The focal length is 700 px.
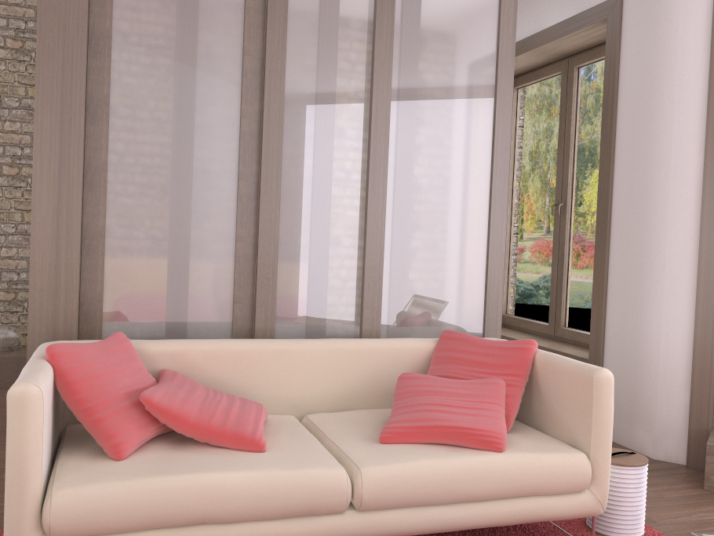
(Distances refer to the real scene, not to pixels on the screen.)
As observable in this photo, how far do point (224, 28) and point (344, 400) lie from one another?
1.85 m

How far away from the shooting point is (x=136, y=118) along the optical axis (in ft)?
10.5

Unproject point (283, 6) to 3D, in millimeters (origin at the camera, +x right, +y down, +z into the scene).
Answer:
(-354, -1262, 3340)

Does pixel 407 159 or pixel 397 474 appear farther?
pixel 407 159

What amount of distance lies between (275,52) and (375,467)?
2.00 meters

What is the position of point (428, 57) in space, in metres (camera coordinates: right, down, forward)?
(0.37, -1.08, 3.56)

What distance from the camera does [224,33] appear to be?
130 inches

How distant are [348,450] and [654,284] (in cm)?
245

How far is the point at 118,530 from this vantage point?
2.17m

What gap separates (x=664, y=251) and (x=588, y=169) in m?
1.38

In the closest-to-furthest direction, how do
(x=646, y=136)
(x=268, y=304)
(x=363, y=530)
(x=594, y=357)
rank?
(x=363, y=530)
(x=268, y=304)
(x=646, y=136)
(x=594, y=357)

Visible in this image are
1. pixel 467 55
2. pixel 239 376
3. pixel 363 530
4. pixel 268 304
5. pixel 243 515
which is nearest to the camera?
pixel 243 515

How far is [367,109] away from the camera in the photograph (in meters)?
3.52

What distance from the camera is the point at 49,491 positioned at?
213 centimetres

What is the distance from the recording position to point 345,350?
323 cm

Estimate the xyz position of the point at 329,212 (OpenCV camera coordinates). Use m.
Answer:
(-0.14, -0.28, 3.49)

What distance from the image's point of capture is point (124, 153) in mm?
3191

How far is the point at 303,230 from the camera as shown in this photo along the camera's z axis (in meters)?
3.45

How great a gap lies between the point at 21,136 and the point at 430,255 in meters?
3.72

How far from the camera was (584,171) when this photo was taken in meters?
5.36

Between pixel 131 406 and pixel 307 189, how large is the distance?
140 cm

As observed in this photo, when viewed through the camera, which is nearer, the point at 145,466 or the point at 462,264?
the point at 145,466
